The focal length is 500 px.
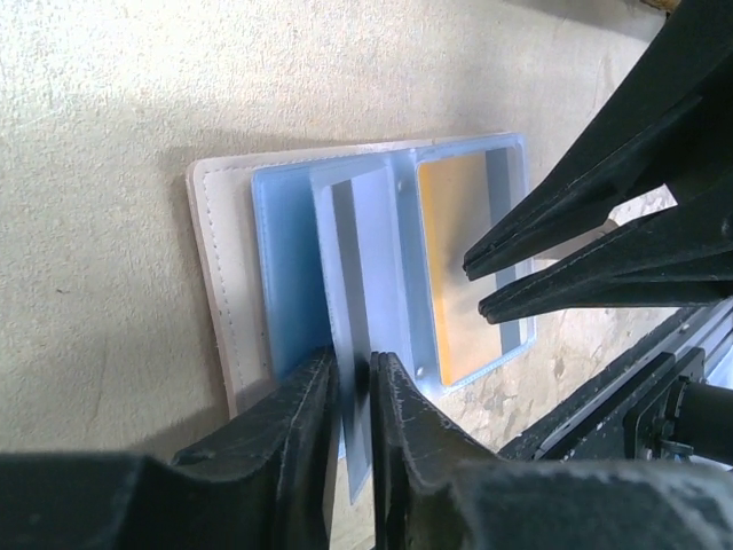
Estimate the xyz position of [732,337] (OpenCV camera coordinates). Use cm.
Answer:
(48.2, 8.2, 63.1)

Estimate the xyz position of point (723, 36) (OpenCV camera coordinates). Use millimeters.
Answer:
(81, -54, 109)

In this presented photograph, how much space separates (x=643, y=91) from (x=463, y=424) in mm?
157

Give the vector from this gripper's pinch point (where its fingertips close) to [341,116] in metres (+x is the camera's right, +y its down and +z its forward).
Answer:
(-0.005, -0.077, 0.013)

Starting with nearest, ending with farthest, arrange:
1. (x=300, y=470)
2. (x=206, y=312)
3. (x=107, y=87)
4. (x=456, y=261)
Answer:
(x=300, y=470) → (x=107, y=87) → (x=206, y=312) → (x=456, y=261)

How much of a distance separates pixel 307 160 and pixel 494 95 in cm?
11.9

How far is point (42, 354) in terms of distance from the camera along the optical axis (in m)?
0.110

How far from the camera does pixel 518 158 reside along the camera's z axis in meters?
0.213

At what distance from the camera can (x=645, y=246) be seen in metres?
0.128

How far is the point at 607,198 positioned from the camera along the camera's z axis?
0.152 m

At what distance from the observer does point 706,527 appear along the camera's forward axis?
0.096 feet

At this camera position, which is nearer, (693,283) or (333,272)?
(333,272)

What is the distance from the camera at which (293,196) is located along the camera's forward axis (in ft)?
0.426

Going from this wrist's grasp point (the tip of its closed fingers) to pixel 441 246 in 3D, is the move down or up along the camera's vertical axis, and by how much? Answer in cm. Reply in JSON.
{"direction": "up", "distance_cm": 3.5}

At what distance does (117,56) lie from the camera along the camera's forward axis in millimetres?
115

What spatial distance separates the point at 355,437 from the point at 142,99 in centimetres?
10.5

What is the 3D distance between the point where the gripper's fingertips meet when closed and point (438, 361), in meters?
0.047

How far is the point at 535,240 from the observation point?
16.1 centimetres

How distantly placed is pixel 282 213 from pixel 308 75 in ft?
0.164

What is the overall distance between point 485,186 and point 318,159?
0.262ft

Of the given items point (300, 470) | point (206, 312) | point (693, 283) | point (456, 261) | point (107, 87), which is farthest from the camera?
point (456, 261)

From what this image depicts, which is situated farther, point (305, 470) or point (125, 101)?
point (125, 101)

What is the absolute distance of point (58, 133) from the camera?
0.355 ft

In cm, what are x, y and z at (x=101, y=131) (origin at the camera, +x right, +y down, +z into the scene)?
(-6.1, -3.3, 11.4)

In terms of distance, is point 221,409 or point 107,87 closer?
point 107,87

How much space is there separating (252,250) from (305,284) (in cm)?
1.7

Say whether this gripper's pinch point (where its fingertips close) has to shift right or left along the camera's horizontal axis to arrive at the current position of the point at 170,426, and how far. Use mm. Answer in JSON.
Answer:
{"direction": "left", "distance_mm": 49}
